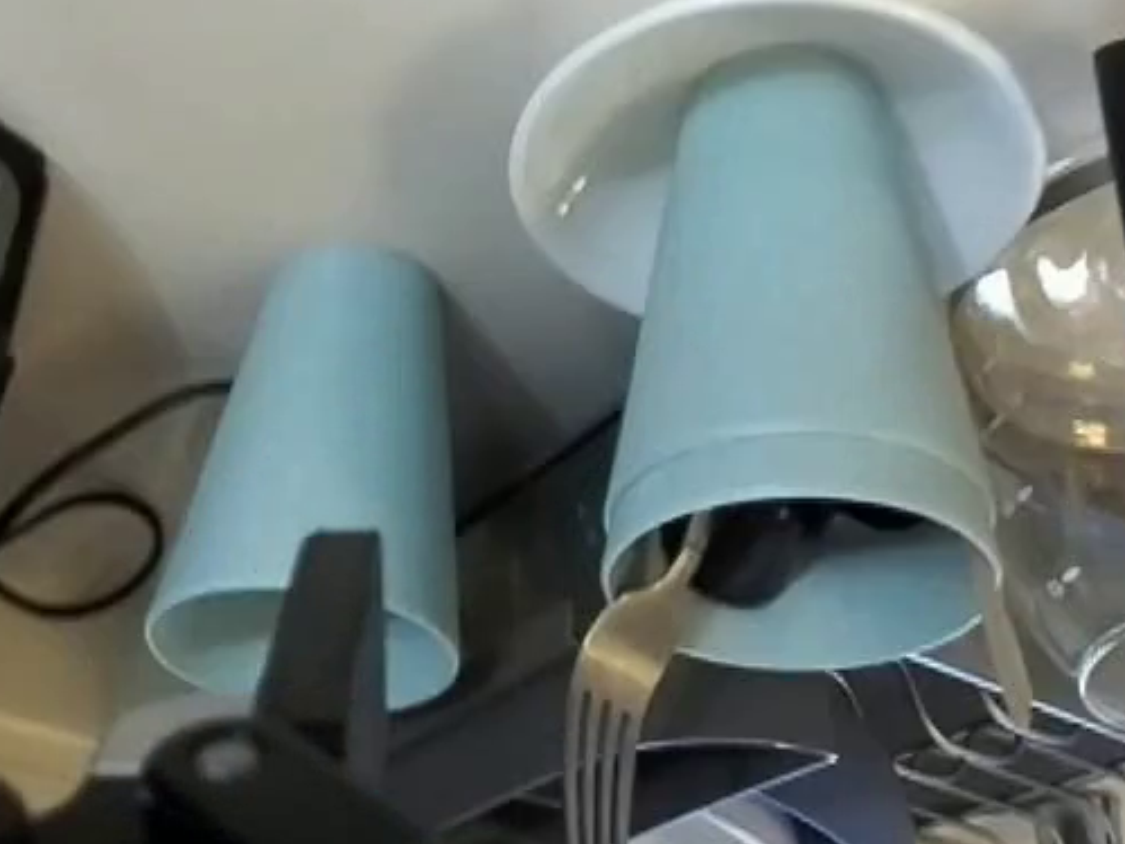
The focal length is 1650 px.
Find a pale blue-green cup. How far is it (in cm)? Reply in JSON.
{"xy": [794, 371], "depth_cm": 35.6}
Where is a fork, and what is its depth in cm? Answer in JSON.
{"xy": [645, 619], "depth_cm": 38.7}
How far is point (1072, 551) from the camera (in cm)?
45.8
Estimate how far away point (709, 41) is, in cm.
42.3
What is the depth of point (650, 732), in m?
0.425
